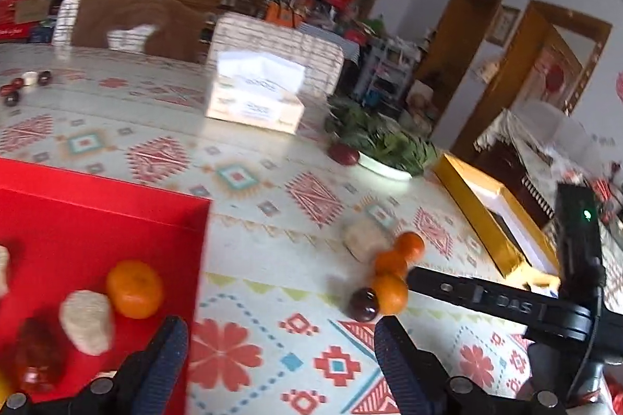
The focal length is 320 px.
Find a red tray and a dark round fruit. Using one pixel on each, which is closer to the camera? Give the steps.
Red tray: pixel (67, 226), depth ≈ 21.8 cm
Dark round fruit: pixel (362, 308), depth ≈ 24.3 cm
Comparison: 21.8 < 24.3
Closer: red tray
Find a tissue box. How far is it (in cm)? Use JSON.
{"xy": [231, 101], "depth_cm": 42.0}
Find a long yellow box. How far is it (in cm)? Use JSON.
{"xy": [455, 174], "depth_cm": 54.7}
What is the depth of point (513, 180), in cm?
143.5
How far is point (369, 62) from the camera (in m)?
3.559
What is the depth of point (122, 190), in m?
0.233
